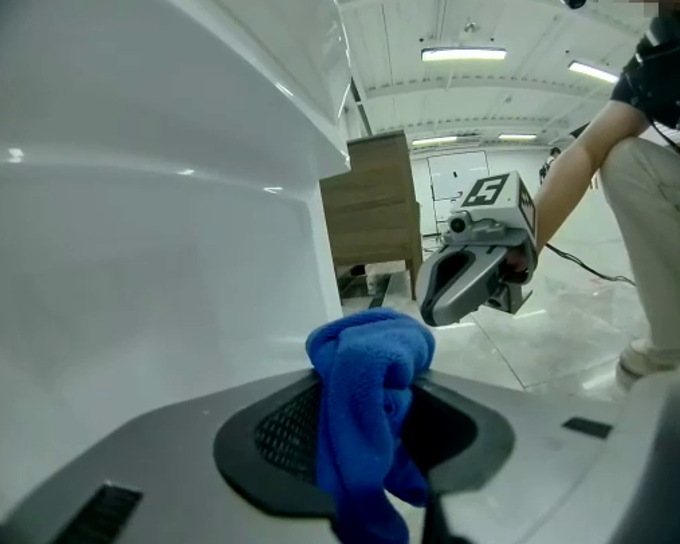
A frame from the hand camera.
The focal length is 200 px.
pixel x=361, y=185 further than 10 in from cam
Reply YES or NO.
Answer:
YES.
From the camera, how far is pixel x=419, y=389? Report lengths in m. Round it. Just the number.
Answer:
0.08
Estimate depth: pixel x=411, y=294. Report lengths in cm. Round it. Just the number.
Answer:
93
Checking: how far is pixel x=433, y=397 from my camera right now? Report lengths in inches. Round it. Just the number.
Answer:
3
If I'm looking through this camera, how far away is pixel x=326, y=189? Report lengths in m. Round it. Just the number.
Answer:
0.86
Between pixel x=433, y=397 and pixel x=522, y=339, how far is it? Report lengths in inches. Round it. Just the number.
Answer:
22
